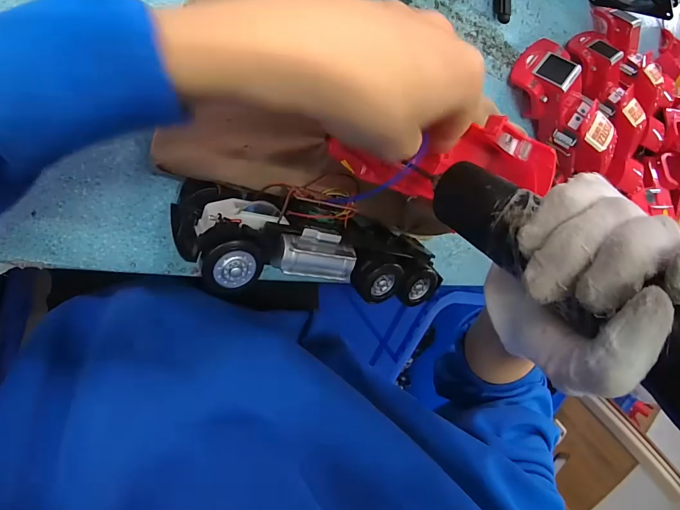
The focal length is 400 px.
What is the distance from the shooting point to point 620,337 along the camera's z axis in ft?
0.328

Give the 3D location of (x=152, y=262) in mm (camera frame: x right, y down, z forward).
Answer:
(-130, 6, 256)

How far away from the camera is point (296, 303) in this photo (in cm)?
35.7

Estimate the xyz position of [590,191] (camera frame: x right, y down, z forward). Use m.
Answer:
(0.096, -0.022, 0.127)

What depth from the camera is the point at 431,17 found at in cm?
13.6

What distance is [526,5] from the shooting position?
0.977ft

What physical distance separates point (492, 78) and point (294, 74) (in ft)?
0.960

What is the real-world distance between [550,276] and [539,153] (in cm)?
13.2

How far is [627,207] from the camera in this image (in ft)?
0.382

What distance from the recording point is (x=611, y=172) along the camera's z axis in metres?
0.385

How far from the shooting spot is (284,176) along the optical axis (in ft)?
0.794

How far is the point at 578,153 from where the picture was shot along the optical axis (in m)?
0.335

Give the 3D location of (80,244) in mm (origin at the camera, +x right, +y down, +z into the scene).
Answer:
(-170, -6, 222)

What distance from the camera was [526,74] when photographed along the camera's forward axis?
1.031 feet
